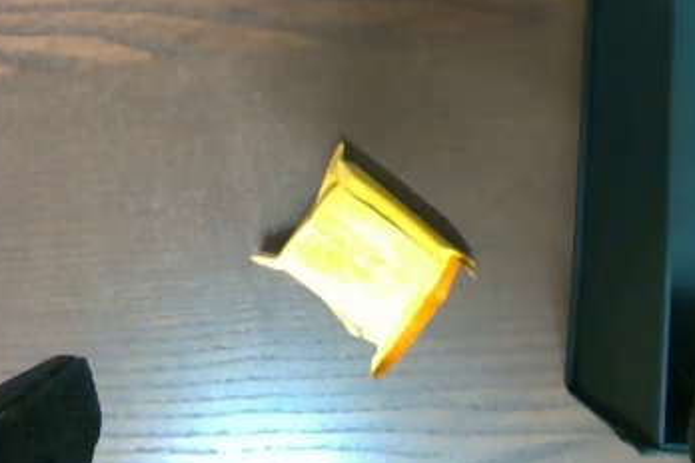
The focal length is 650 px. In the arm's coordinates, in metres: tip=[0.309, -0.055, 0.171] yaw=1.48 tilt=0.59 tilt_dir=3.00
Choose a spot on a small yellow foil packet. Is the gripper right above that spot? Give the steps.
Small yellow foil packet: pixel (366, 254)
Going straight down, the gripper lands at: (372, 308)
Offset right in the image ≈ -0.003 m
Offset up in the image ≈ 0.020 m
Image right, in the arm's axes = (cos(yaw), sin(yaw)) = (cos(1.48), sin(1.48)) = (0.091, 0.996)
Image up, in the arm's axes = (-sin(yaw), cos(yaw)) = (-0.996, 0.091)
Move = offset right * image right + offset up * image up = -0.003 * (0.091, 0.996) + 0.020 * (-0.996, 0.091) = (-0.020, -0.001) m
New position = tip + move = (0.309, -0.055) + (-0.020, -0.001) = (0.289, -0.056) m
Length of the move = sqrt((-0.020)^2 + (-0.001)^2) = 0.02002 m
Lined up (within 0.02 m)? 0.02002 >= 0.02, so no
